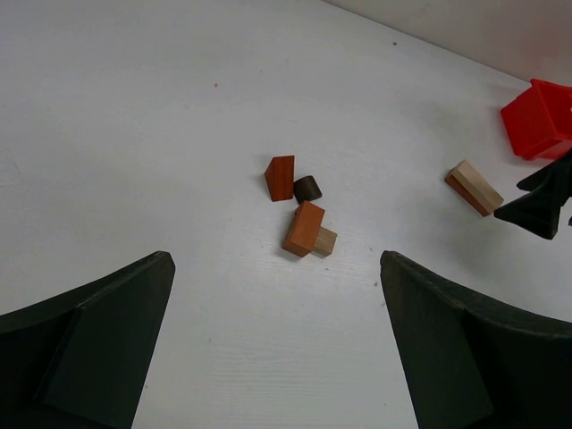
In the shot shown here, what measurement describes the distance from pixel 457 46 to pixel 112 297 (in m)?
0.771

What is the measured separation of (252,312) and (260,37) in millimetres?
405

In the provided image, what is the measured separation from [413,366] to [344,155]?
41.5cm

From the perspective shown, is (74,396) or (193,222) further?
(193,222)

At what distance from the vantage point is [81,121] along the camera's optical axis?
39.6 cm

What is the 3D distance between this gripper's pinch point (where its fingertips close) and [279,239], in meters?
0.276

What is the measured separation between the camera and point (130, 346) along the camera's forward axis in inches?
4.41

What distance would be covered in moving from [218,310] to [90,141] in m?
0.238

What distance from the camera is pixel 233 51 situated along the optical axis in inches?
19.76

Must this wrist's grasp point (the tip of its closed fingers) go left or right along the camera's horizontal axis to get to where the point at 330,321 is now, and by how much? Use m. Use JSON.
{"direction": "right", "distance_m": 0.055}

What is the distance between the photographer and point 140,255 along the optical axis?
36.9 cm

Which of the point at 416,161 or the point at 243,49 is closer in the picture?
the point at 243,49

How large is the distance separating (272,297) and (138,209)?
178mm

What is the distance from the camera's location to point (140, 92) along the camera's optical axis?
0.433 m

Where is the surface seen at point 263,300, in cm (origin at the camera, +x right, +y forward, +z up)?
(-2.9, 39.5, -9.1)

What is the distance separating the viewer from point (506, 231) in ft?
1.828

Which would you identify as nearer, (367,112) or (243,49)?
(243,49)

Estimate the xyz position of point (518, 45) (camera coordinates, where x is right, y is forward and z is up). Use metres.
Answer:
(0.437, 0.657, 0.332)

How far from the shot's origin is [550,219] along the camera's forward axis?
0.420 meters

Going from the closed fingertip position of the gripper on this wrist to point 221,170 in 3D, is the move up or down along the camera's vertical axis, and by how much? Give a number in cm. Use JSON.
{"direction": "up", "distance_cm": 7.7}

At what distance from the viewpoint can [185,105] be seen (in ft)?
1.466

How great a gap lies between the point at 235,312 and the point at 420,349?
0.297 meters

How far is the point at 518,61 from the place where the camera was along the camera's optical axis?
0.691 metres

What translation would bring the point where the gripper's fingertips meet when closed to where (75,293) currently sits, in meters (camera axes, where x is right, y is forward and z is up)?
(-0.054, -0.052, -0.005)

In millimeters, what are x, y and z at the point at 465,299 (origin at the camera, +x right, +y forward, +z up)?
(46, 90, -21)

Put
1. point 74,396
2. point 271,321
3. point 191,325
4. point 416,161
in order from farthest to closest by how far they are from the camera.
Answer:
point 416,161 → point 271,321 → point 191,325 → point 74,396

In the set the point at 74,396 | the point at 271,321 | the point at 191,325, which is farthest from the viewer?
the point at 271,321
